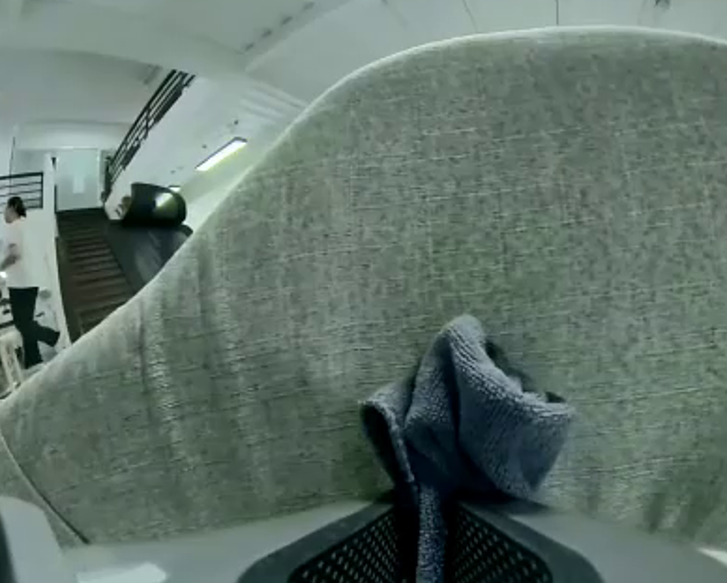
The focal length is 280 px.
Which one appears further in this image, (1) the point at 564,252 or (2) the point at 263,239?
(2) the point at 263,239

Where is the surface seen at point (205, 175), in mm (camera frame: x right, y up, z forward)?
(-2829, 2105, 4909)

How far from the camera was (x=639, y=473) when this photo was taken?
0.204 feet

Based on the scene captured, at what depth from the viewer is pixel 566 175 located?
0.093m

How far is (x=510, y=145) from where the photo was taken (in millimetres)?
105

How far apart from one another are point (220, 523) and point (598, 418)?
17.4 cm

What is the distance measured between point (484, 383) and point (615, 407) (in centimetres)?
5.6

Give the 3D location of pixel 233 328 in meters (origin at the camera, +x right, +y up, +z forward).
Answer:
(-0.055, -0.014, 0.119)

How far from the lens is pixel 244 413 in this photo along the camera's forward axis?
0.370 ft

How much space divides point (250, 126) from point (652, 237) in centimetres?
478.8

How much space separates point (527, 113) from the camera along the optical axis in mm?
103

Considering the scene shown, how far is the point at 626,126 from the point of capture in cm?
8.1

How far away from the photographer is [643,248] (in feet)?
0.245

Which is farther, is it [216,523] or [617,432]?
[216,523]

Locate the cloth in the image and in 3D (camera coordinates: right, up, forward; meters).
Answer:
[471,415], at (0.035, -0.041, 0.084)

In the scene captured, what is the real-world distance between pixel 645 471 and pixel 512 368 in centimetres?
7.3

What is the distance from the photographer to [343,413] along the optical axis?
118 mm

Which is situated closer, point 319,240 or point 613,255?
point 613,255
